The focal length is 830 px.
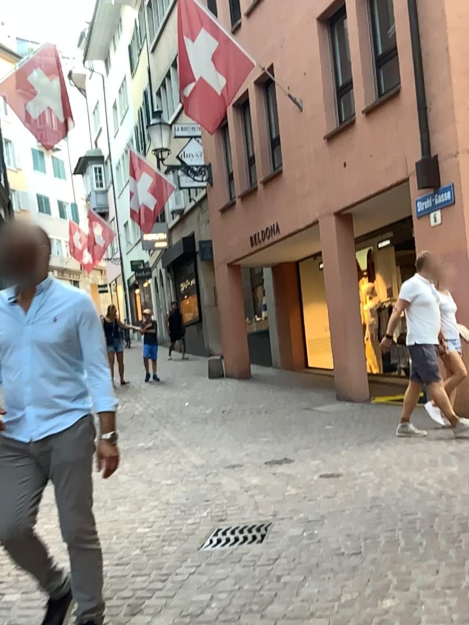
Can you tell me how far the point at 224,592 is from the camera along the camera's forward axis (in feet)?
12.7

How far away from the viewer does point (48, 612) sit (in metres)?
3.61

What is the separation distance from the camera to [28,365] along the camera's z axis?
344 cm

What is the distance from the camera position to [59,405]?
11.3ft

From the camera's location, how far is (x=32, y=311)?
11.5 feet

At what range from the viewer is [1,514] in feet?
11.4

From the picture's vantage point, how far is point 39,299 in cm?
352

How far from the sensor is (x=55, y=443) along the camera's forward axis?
3.42m

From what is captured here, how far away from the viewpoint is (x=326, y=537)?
457cm
